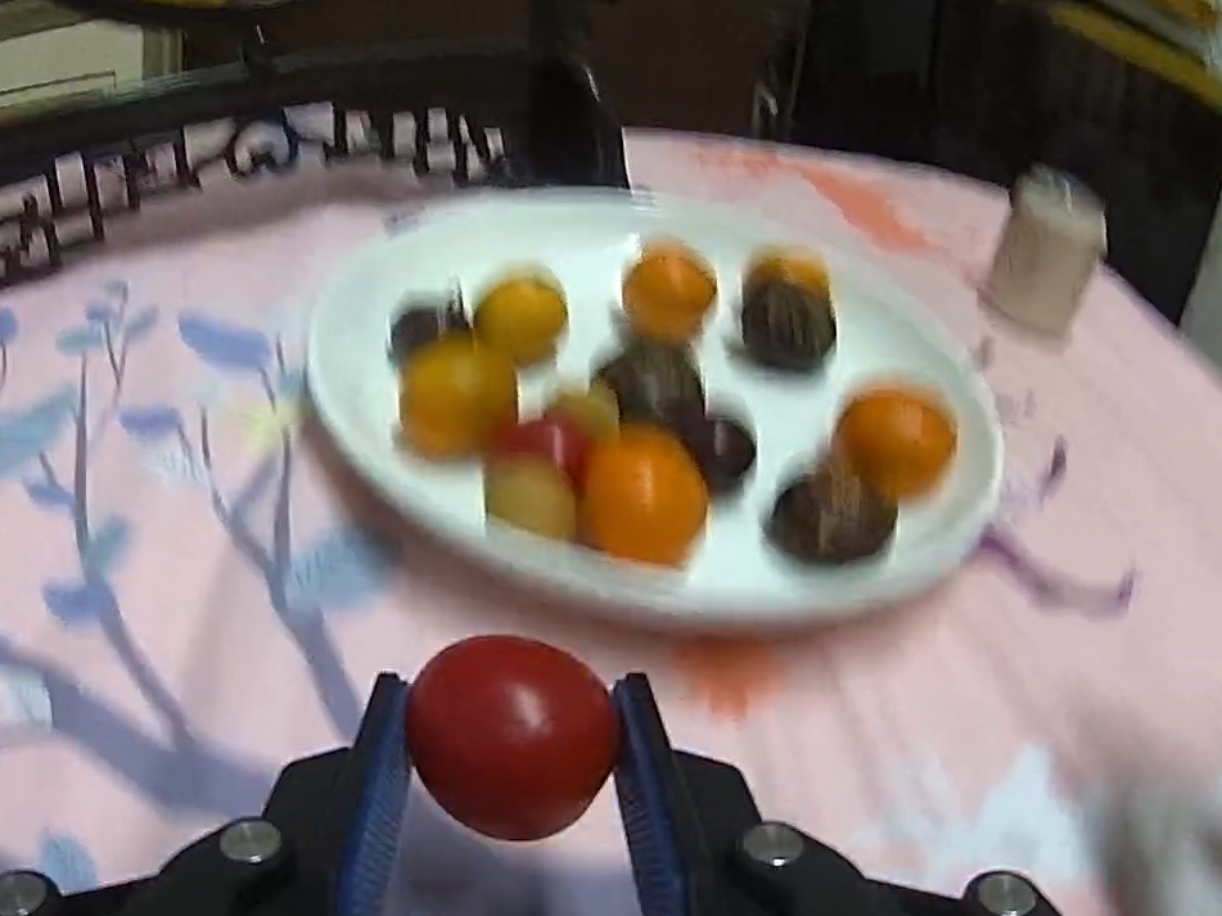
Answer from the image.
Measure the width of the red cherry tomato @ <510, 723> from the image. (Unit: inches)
1.2
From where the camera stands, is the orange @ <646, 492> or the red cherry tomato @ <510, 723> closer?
red cherry tomato
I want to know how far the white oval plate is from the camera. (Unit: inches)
13.8
